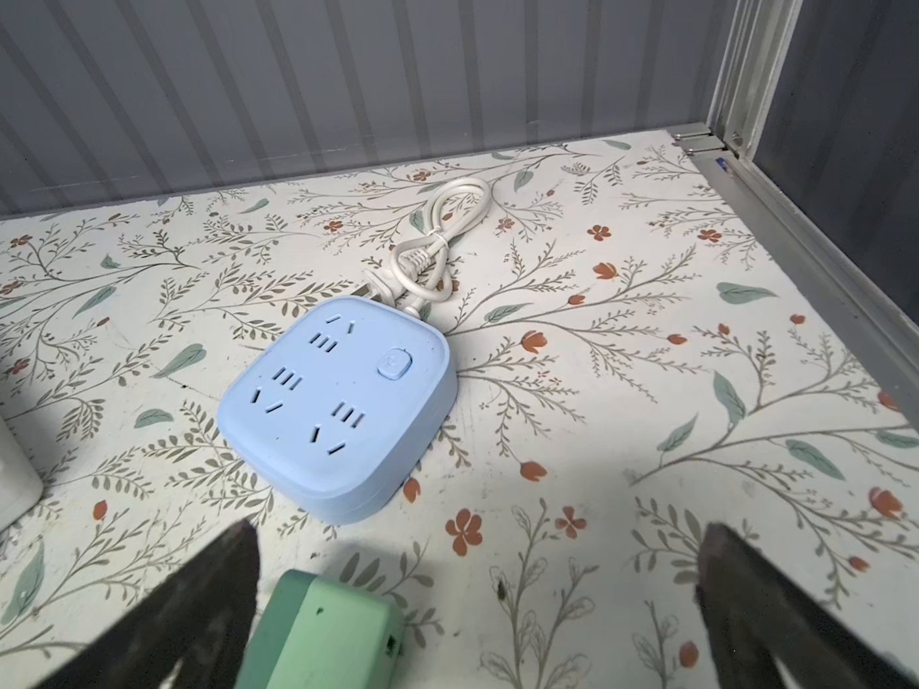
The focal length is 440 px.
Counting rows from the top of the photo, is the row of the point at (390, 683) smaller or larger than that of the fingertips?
larger
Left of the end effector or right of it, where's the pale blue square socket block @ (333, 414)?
left
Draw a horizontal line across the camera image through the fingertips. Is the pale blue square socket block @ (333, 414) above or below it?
above
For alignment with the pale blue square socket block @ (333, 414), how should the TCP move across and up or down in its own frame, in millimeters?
65 left; 52 down
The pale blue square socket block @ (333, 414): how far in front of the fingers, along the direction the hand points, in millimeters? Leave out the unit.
99
